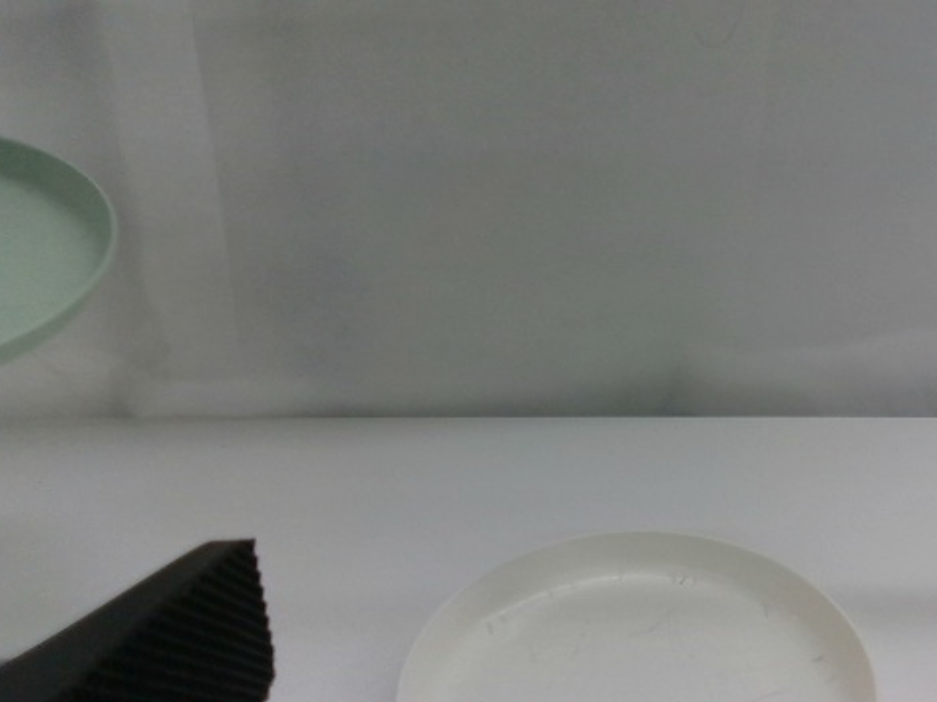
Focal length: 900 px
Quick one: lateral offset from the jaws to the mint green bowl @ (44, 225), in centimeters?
Left 28.3 cm

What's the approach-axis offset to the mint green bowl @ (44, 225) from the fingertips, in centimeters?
About 33.3 cm

